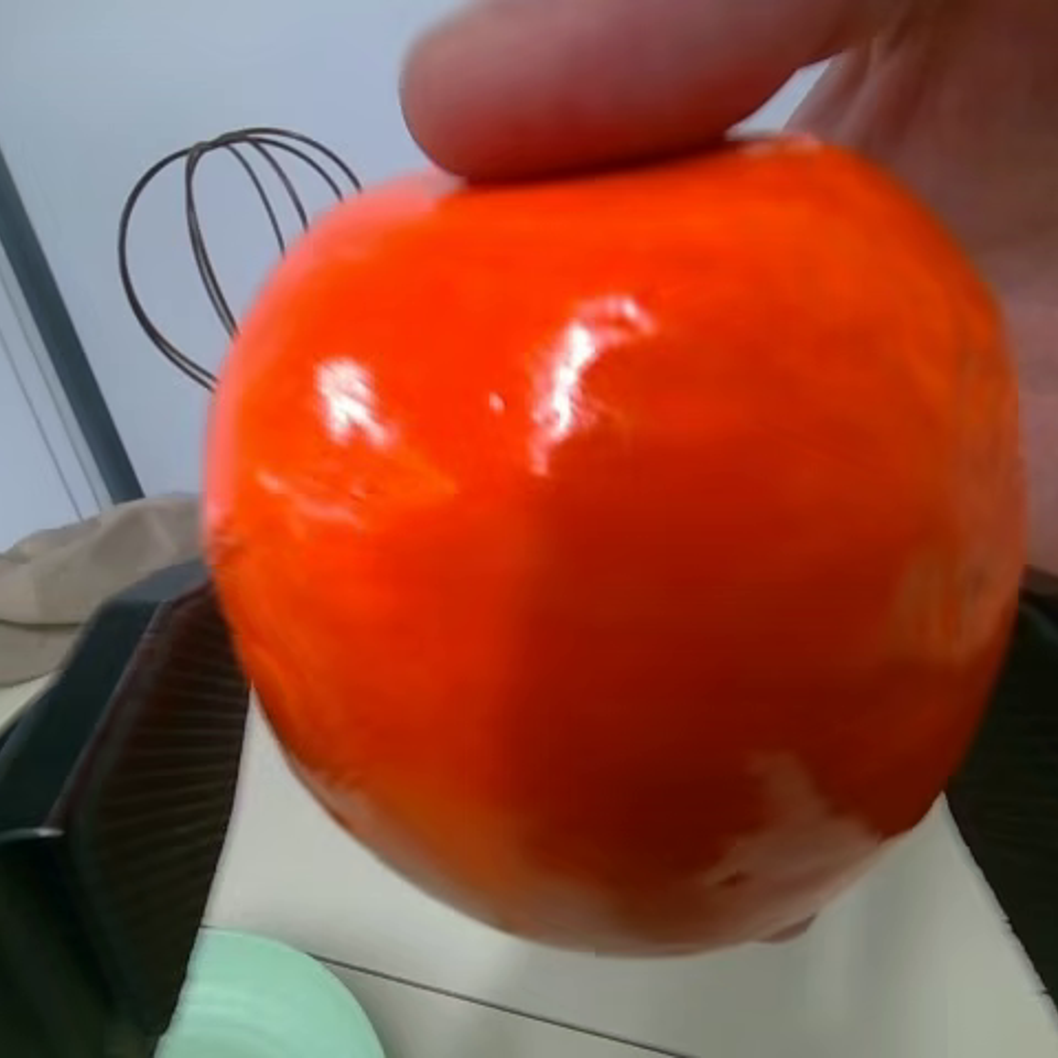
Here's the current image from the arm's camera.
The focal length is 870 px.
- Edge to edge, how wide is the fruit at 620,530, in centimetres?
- ~6.1 centimetres
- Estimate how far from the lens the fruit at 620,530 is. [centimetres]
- ~5.3 centimetres
